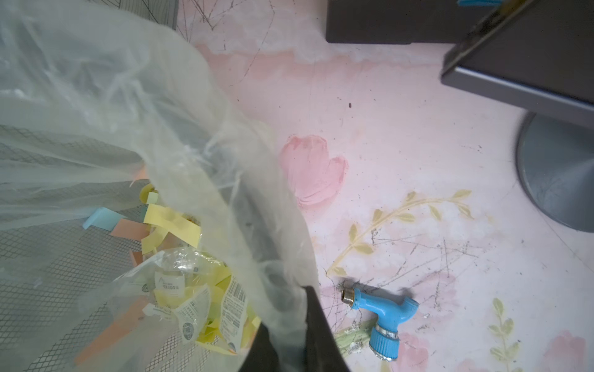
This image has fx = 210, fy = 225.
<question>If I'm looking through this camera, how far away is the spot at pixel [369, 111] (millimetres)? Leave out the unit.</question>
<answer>325</answer>
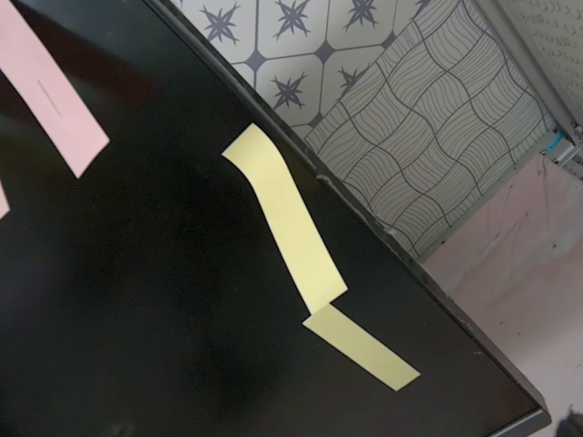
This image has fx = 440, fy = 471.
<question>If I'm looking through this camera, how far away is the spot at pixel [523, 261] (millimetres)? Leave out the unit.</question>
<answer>537</answer>
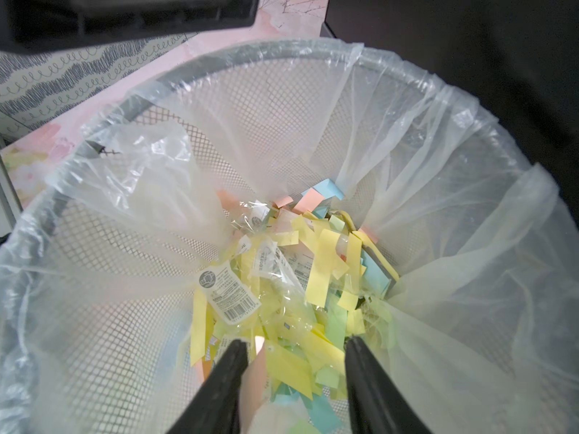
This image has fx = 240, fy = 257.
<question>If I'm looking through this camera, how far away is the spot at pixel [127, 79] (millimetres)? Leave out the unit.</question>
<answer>458</answer>
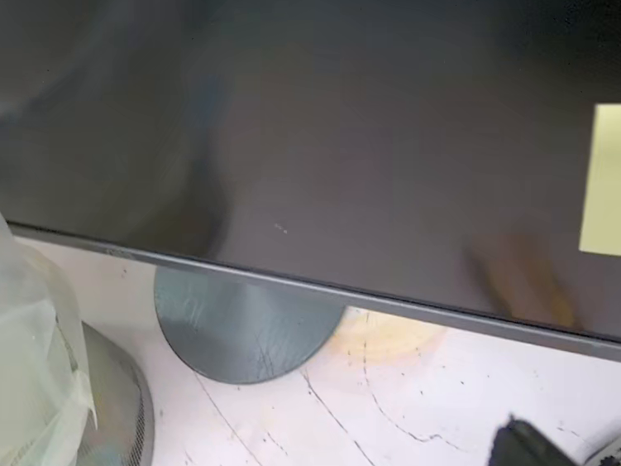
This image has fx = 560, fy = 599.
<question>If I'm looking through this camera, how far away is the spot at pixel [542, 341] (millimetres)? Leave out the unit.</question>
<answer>292</answer>
